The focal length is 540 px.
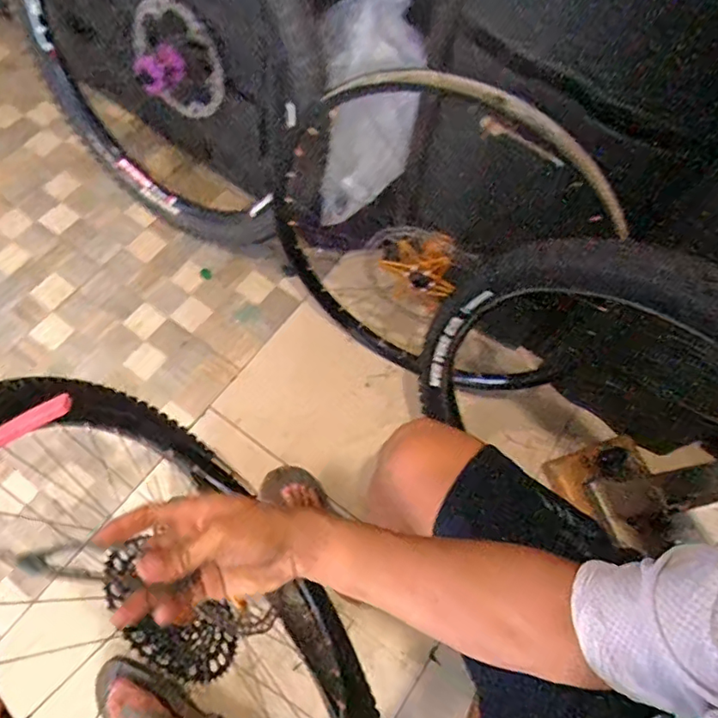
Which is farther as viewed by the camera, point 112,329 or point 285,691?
point 112,329

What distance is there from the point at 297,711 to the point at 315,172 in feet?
2.970

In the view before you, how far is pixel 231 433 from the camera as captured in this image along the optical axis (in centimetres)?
107.1

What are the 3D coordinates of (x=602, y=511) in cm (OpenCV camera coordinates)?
(44.0, 27.6, 97.9)

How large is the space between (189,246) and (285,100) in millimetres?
453

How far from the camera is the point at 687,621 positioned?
30.1 centimetres

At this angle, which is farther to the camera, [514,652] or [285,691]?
[285,691]

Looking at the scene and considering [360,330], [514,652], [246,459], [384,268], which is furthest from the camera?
[360,330]

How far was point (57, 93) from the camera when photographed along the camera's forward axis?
43.76 inches

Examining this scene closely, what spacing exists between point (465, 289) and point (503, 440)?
41.3 cm

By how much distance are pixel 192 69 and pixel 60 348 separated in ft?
1.942

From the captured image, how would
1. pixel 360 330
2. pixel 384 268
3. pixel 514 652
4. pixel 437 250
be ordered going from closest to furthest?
pixel 514 652
pixel 437 250
pixel 384 268
pixel 360 330

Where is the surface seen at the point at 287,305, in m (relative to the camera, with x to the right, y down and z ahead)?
(-0.156, -0.117, 1.175)

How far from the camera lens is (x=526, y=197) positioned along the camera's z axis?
0.718m

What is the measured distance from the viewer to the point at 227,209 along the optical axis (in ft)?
3.863

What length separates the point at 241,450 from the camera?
41.57 inches

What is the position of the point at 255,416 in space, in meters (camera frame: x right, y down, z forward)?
(-0.210, 0.117, 1.096)

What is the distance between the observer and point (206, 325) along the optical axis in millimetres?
1159

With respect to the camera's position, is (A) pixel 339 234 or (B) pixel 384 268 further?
(A) pixel 339 234

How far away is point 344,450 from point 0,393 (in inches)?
24.66

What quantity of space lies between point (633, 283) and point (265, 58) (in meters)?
0.653

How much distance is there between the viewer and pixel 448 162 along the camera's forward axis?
2.542ft

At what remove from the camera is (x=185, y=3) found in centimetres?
88.7
